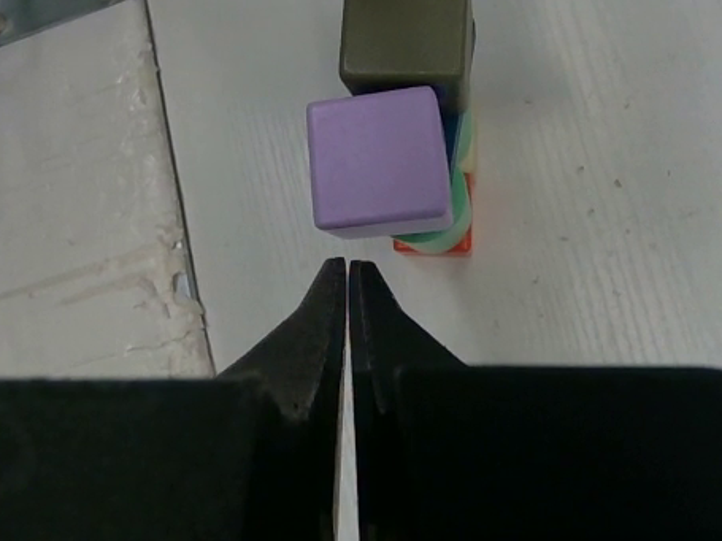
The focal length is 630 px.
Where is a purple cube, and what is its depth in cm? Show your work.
Pixel: (378, 149)
Opposite edges: (309, 169), (447, 157)
Apparent span = sqrt((447 - 309)^2 + (169 - 157)^2) = 139 px
Actual span ≈ 3.0 cm
Distance from the camera = focal length * actual span / apparent span = 630 * 3.0 / 139 = 13.6 cm
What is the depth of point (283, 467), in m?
0.048
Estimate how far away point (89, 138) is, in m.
0.298
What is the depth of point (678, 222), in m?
0.247
